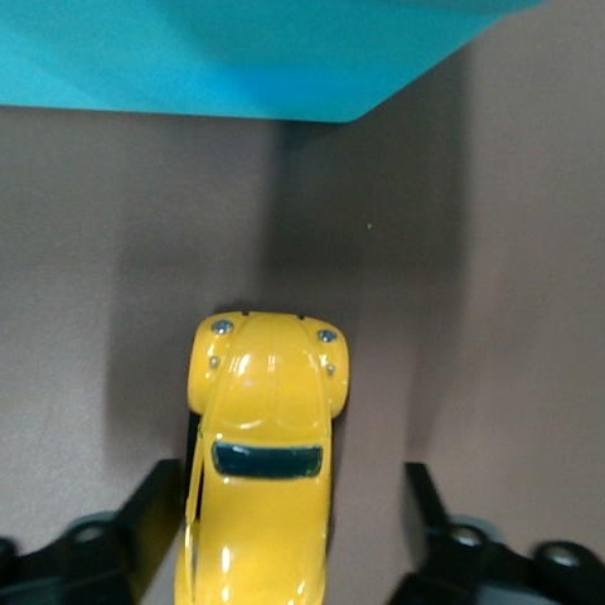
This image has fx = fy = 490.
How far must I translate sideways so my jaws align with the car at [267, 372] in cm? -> 0.6 cm left
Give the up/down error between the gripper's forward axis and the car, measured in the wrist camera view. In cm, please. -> 4.4 cm up
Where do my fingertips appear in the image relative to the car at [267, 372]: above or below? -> below
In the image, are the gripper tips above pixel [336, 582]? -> yes
